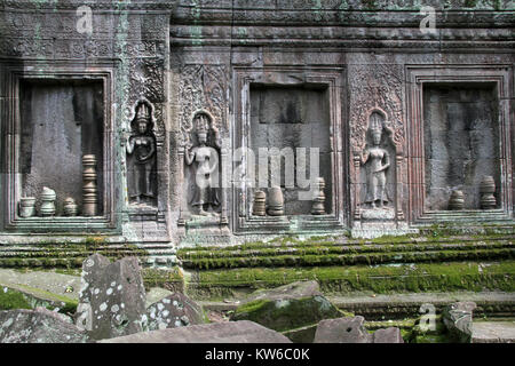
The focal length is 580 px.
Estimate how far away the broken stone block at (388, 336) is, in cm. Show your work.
Endpoints: (372, 336), (402, 337)
Real span ≈ 23.6 cm
Span in pixels = √((402 - 372)² + (337 - 336)²) = 30 px
Depth = focal length × real span / span in pixels = 580 × 23.6 / 30 = 456.3 cm
